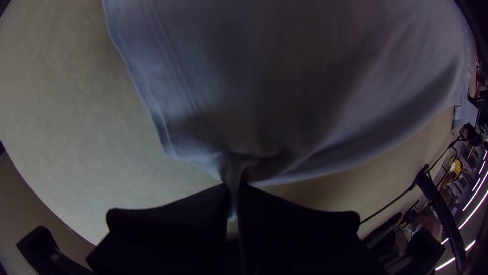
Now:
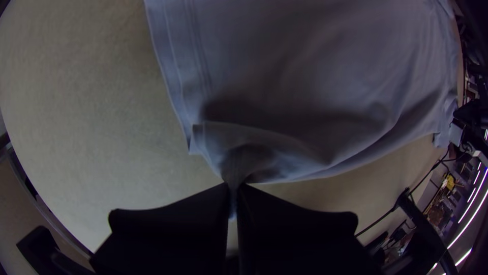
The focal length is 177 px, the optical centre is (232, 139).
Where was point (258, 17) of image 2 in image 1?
out of view
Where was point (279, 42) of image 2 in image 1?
out of view
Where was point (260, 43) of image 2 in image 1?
out of view
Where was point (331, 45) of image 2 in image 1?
out of view
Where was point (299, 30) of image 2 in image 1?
out of view
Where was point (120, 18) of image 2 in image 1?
out of view
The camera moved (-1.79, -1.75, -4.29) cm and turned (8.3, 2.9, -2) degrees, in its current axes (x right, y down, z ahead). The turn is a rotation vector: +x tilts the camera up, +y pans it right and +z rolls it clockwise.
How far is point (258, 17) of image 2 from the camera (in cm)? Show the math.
Match in image 1: out of view, so can't triangulate
Depth by eye ≈ 8.4 cm
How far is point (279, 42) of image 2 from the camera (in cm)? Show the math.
Match in image 1: out of view, so can't triangulate
Depth by eye ≈ 9.3 cm
